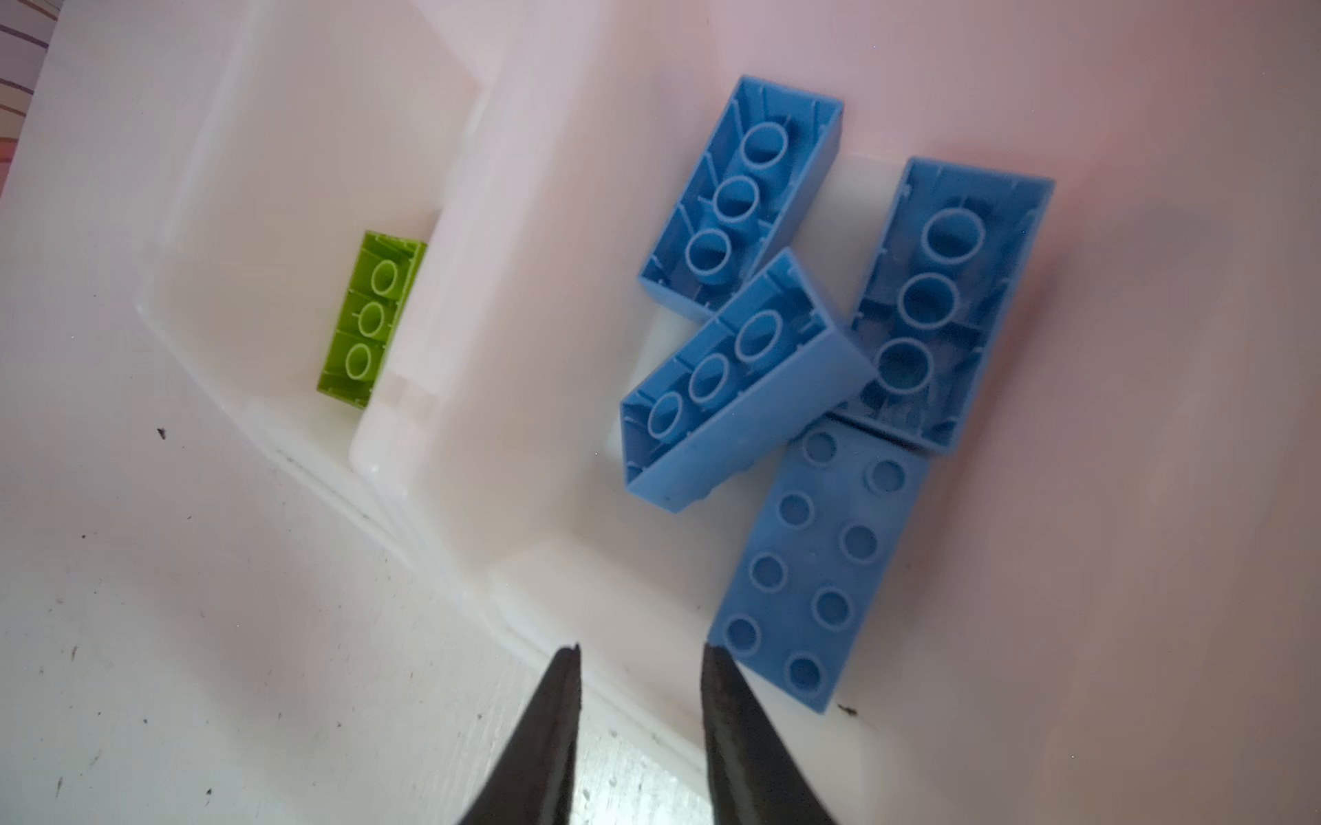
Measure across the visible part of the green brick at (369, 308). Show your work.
Real size ~ 6.4 cm
Edges: (336, 397), (396, 237)
Apparent size = sqrt((396 - 336)**2 + (397 - 237)**2) = 171 px
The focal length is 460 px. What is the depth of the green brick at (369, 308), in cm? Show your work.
Depth = focal length * real size / apparent size = 460 * 6.4 / 171 = 17.2 cm
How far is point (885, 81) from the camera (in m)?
0.115
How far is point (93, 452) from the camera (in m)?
0.286
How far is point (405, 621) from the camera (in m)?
0.186
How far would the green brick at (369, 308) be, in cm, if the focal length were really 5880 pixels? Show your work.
Depth = focal length * real size / apparent size = 5880 * 6.4 / 171 = 220.1 cm
